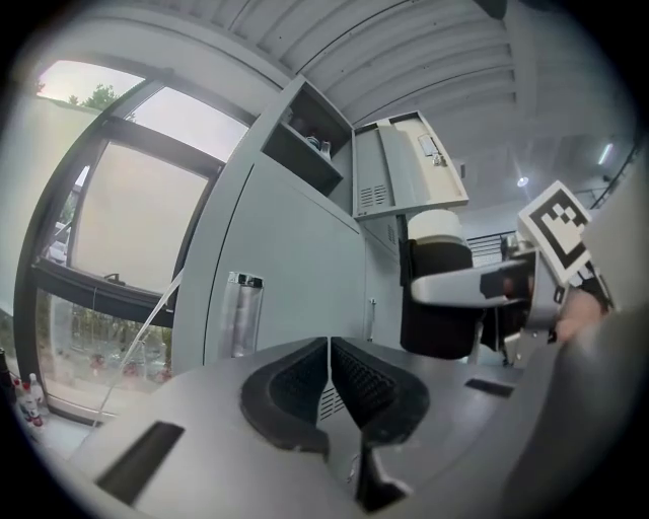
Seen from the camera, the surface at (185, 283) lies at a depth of 10.8 centimetres.
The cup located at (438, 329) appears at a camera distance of 11.2 centimetres.
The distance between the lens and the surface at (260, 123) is 18.5 centimetres.
